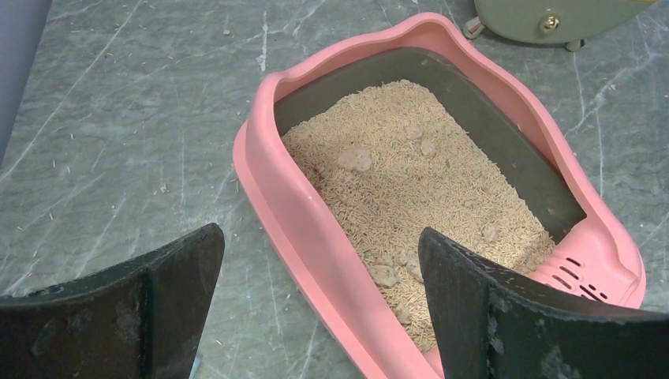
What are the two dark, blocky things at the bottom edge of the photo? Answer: Gripper fingers
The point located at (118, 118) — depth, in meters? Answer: ~0.391 m.
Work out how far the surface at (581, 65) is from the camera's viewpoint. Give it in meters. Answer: ~0.483 m.
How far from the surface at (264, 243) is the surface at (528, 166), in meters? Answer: ~0.286 m.
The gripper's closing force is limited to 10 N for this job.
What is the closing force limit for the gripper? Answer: The gripper's closing force limit is 10 N.
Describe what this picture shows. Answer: Two dark gripper fingers reach in over a litter box filled with tan, grainy litter that has some clumps in it, standing on a grey-green marbled surface.
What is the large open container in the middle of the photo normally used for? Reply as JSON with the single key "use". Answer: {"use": "holding litter for a cat to use as a toilet"}
